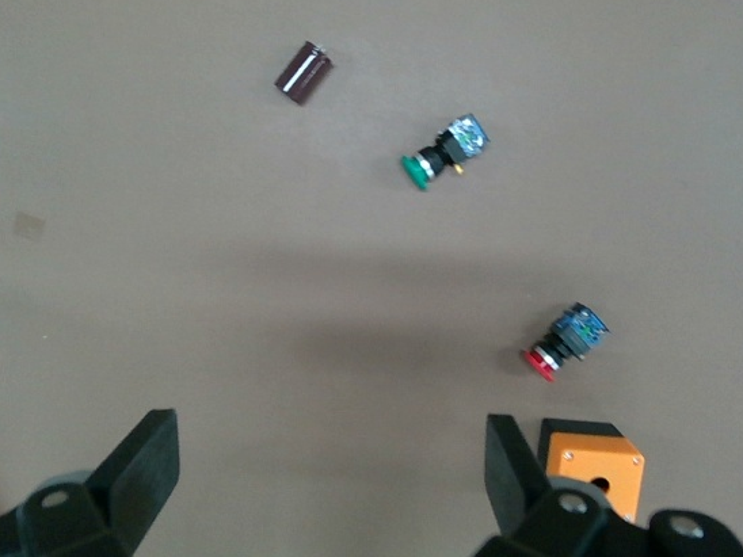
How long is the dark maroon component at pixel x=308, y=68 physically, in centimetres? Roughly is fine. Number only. 5
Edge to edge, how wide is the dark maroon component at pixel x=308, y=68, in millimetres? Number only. 32
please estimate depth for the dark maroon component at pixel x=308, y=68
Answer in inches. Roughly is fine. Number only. 19
